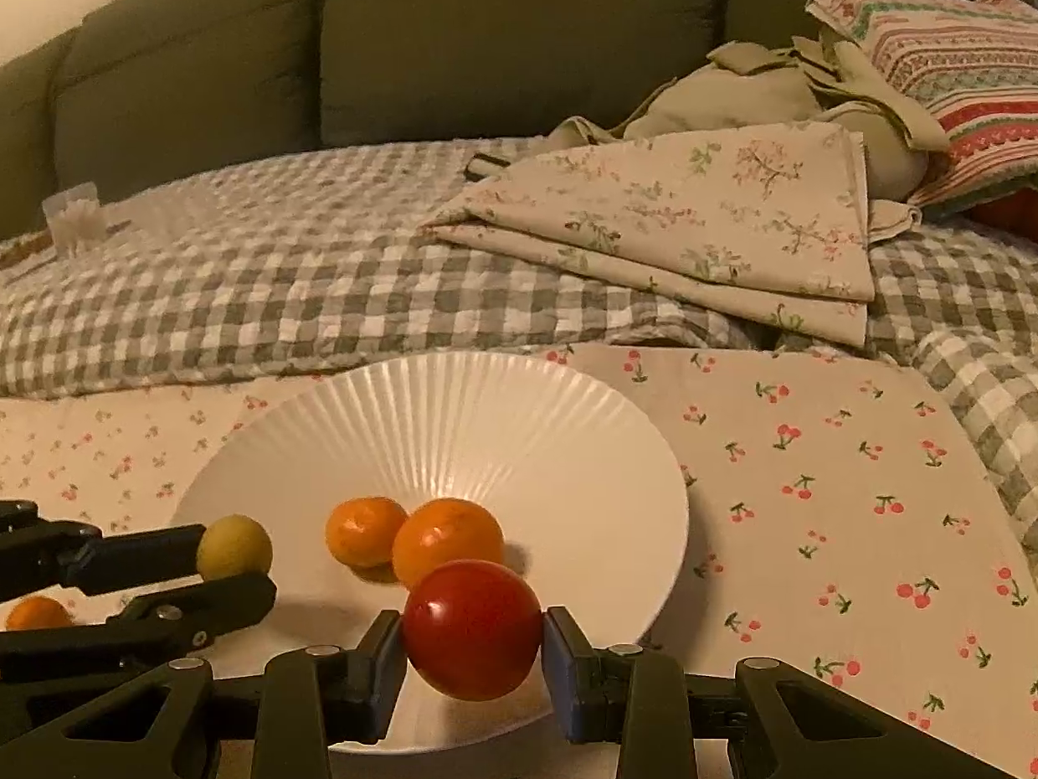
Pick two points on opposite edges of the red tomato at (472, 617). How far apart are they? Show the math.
True size ≈ 3.2 cm
Edges: (472, 559), (472, 700)
Size in the image = 700 - 559 = 141 px
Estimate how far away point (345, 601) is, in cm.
25.5
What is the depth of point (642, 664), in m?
0.093
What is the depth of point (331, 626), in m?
0.242
